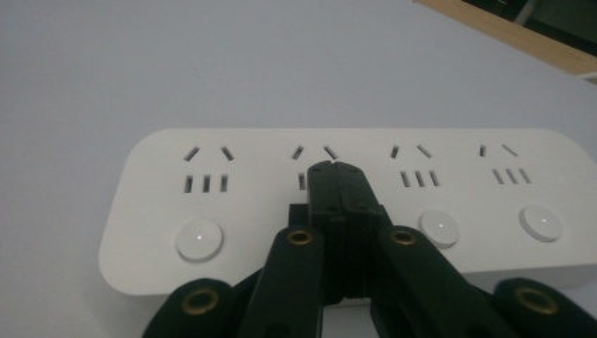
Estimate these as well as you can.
Prompt: What's the length of the vector from the white plastic four-socket power strip at 233,211 to the spot at pixel 159,231? Measure in cm.
Response: 2.5 cm.

